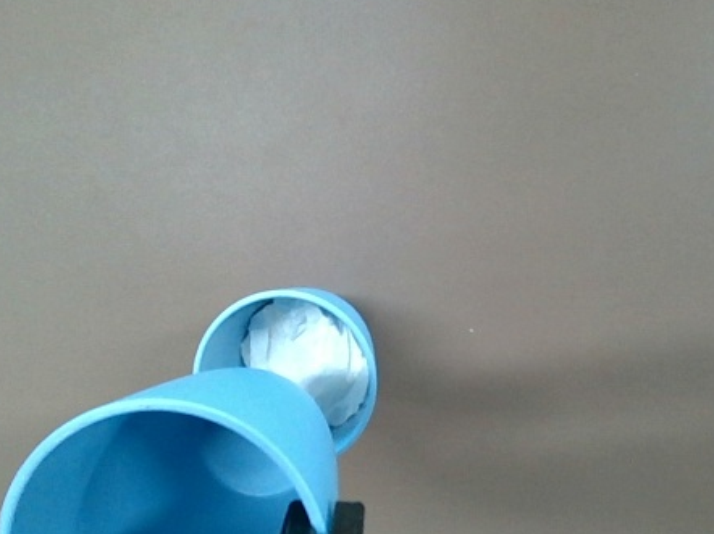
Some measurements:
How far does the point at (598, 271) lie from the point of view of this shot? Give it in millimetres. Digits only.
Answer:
355
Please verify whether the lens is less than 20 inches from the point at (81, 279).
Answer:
Yes
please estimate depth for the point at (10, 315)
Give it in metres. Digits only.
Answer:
0.384
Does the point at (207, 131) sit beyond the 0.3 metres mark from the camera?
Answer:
Yes
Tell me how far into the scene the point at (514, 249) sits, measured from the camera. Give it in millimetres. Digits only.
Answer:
358
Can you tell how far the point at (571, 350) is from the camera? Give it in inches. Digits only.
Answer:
14.1
